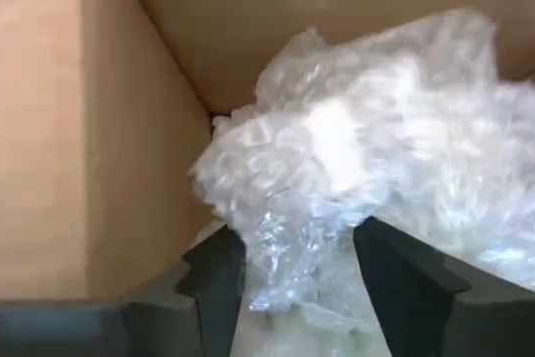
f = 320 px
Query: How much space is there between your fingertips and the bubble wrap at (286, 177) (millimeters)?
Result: 25 millimeters
